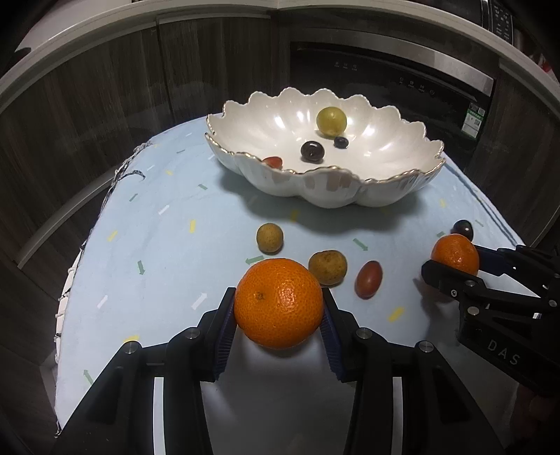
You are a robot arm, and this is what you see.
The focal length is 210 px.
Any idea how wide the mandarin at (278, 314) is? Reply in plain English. The mandarin at (278, 314) measures 43 mm across.
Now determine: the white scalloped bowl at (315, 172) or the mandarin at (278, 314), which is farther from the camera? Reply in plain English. Of the two, the white scalloped bowl at (315, 172) and the mandarin at (278, 314), the farther is the white scalloped bowl.
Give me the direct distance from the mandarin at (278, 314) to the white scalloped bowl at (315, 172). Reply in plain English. The white scalloped bowl at (315, 172) lies at a distance from the mandarin at (278, 314) of about 92 mm.
